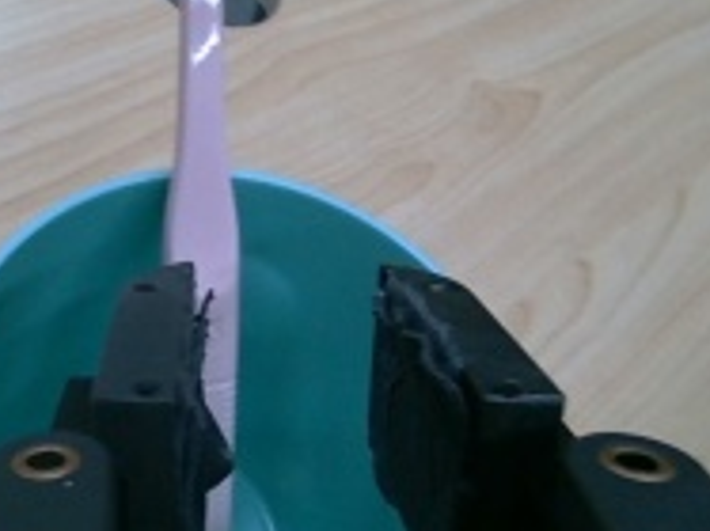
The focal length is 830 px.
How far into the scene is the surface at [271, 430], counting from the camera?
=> Approximately 18.4 centimetres.
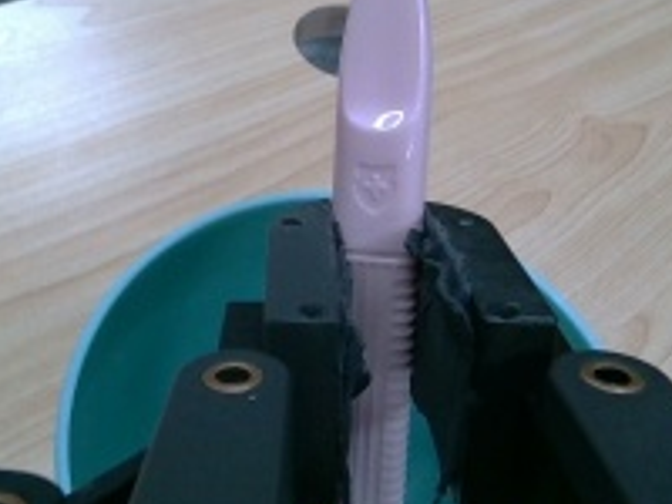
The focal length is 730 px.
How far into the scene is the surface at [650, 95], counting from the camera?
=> Approximately 33.6 centimetres.
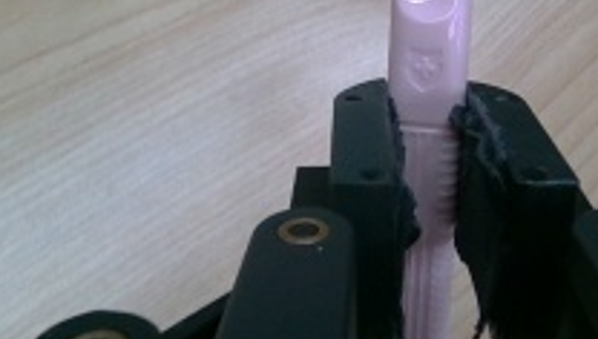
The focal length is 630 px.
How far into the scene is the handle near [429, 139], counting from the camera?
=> Approximately 9.7 centimetres.
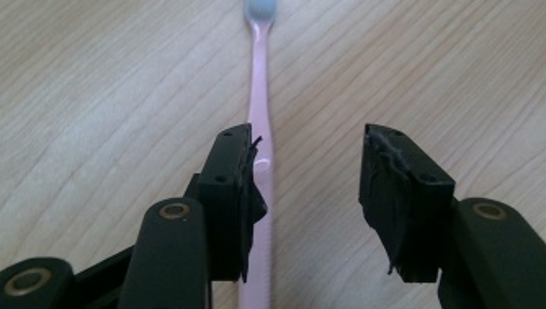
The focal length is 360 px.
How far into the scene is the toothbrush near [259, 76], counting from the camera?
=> Approximately 14.0 centimetres.
